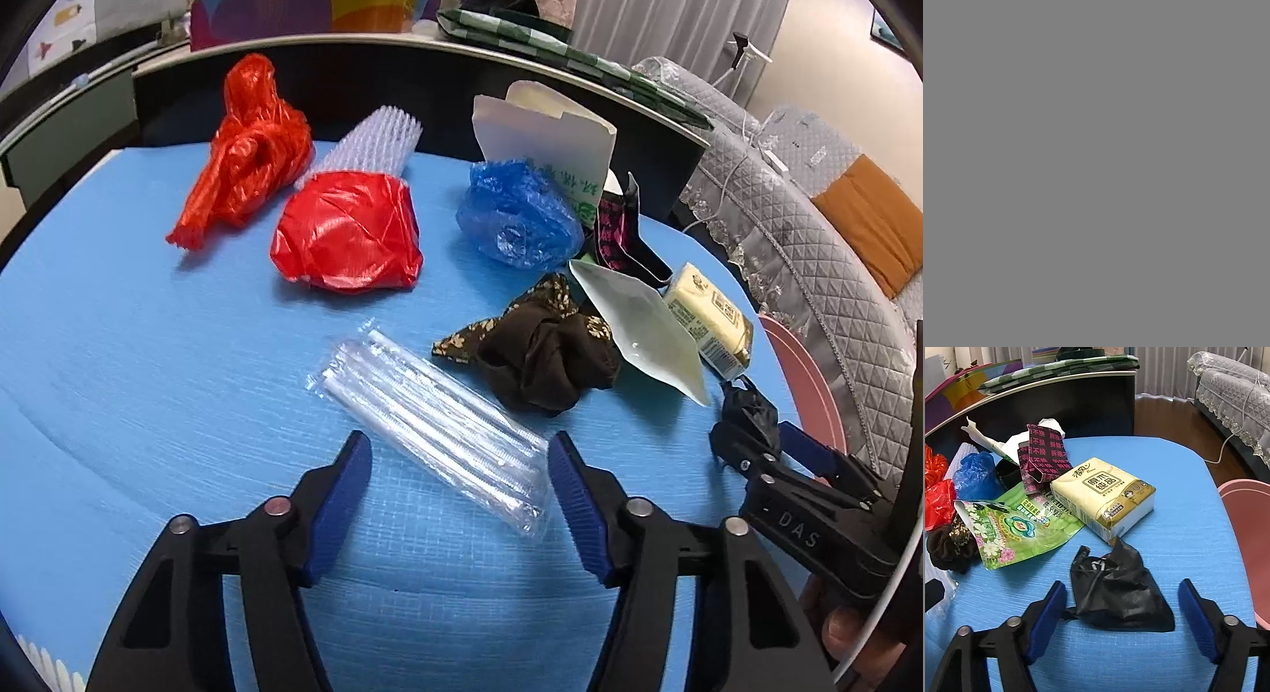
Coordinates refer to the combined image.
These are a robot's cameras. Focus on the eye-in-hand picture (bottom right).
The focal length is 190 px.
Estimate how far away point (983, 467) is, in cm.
14.3
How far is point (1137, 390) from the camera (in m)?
1.530
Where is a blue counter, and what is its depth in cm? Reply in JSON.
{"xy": [1184, 481], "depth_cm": 18.5}
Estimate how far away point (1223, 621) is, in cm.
6.8
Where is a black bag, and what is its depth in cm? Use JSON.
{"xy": [1119, 590], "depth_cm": 10.5}
